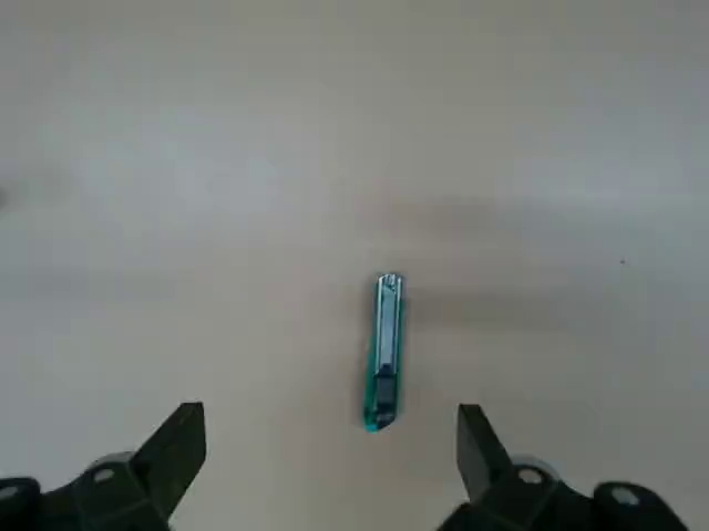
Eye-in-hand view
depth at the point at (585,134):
41.5 cm.
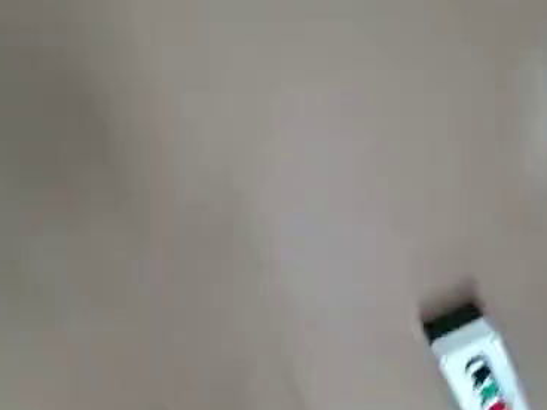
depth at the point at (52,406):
65.4 cm.
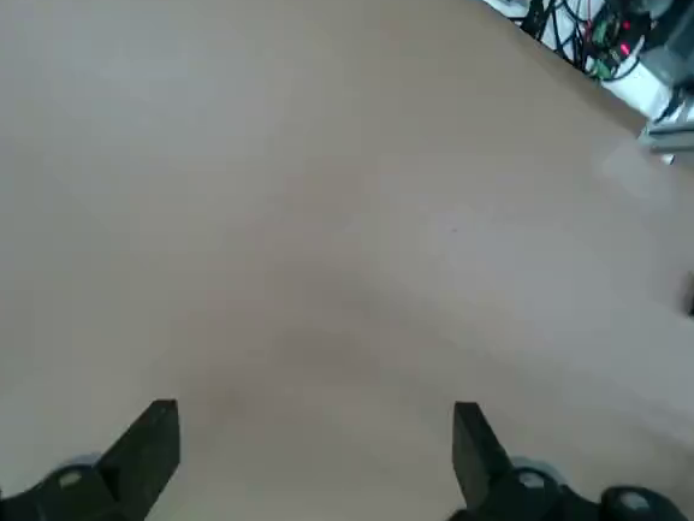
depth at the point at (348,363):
70.1 cm.
